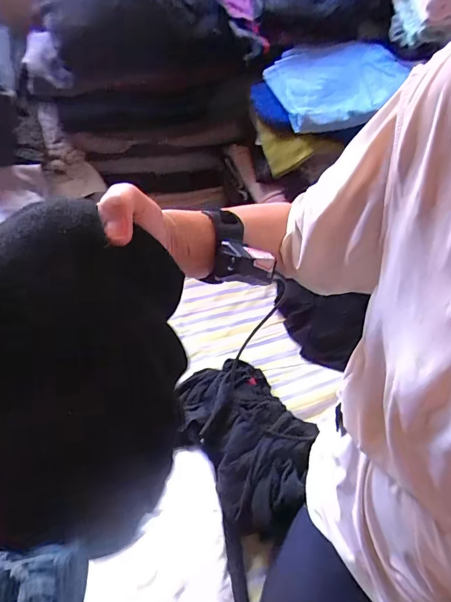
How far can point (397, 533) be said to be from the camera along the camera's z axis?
40.7cm

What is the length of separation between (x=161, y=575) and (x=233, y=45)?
3.349ft

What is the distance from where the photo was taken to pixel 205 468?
0.62m

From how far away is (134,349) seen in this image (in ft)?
1.00

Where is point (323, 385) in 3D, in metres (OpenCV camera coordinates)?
(0.177, 0.154, 0.719)

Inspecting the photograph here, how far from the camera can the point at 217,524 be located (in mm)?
559

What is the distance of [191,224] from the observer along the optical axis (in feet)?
1.24

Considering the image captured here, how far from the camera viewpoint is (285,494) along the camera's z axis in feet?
1.77

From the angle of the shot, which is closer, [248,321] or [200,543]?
[200,543]

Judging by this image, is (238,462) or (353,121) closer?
(238,462)

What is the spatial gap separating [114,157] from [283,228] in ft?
2.54

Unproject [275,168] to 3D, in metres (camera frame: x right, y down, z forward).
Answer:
(0.108, -0.286, 0.861)

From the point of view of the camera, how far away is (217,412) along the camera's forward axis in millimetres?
626

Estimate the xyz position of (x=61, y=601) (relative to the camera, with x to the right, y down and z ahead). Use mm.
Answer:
(-203, 372, 494)

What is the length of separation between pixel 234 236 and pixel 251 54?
0.71 meters

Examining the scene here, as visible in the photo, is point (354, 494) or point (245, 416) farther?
point (245, 416)

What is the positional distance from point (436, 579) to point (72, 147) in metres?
1.07

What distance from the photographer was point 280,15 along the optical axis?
3.056ft

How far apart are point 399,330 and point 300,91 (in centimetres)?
69.5

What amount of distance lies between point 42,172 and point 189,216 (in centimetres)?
65.6

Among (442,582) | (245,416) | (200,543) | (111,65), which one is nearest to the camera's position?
(442,582)

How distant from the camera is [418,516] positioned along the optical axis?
0.39 meters

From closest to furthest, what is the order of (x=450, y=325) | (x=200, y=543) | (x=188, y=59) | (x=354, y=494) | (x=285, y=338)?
1. (x=450, y=325)
2. (x=354, y=494)
3. (x=200, y=543)
4. (x=285, y=338)
5. (x=188, y=59)
